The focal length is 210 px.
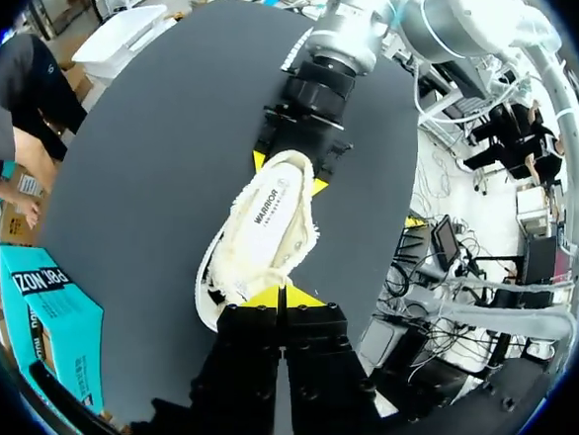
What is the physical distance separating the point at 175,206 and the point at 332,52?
1.027ft

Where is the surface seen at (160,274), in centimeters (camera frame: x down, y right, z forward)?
(8.8, -19.4, 26.5)

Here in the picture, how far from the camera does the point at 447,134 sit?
1.243 metres

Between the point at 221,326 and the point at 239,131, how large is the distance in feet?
0.986

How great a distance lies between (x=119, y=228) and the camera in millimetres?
256

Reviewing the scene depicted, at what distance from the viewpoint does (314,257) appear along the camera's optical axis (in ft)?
1.027

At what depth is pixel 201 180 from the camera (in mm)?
292

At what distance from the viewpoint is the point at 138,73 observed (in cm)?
28.1

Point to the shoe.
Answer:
[263, 226]

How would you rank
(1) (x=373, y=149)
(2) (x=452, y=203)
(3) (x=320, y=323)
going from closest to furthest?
(3) (x=320, y=323) → (1) (x=373, y=149) → (2) (x=452, y=203)

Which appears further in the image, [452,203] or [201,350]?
[452,203]

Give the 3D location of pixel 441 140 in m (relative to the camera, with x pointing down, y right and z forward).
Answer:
(-0.634, 1.295, 1.342)

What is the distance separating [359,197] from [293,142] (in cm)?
14.4

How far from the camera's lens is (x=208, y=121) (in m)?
0.303

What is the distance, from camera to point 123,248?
0.255m

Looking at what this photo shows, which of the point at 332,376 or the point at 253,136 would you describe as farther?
the point at 253,136

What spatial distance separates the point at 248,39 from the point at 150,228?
447mm

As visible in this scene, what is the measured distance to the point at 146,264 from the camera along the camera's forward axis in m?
0.262
